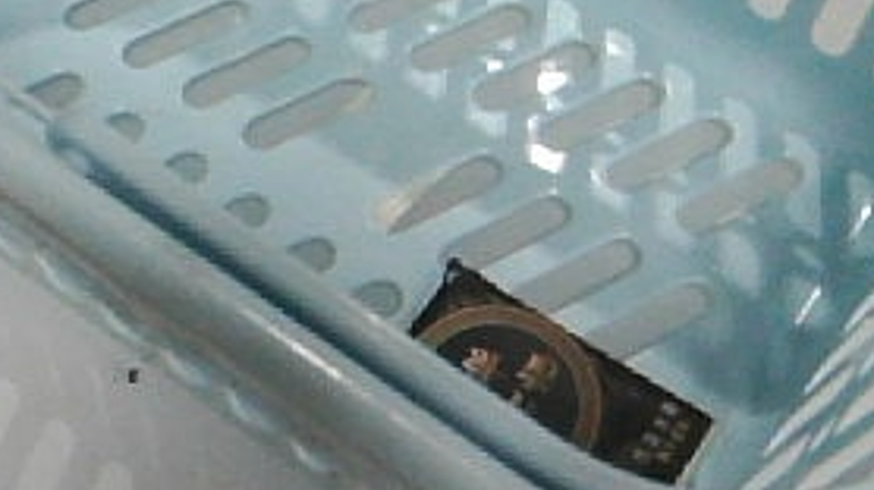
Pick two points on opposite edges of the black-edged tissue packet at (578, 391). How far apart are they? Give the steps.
True size ≈ 7.1 cm
Endpoints: (431, 300), (691, 460)
Size in pixels = √((691 - 431)² + (460 - 300)²) = 305 px
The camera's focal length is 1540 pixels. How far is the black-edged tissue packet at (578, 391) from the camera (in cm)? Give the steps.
Distance = focal length × true size / size in pixels = 1540 × 7.1 / 305 = 35.8 cm
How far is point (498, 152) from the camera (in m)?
0.43
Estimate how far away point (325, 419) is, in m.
0.20
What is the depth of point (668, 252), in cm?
41.2
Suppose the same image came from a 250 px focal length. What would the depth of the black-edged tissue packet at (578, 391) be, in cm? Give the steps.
Distance = focal length × true size / size in pixels = 250 × 7.1 / 305 = 5.8 cm
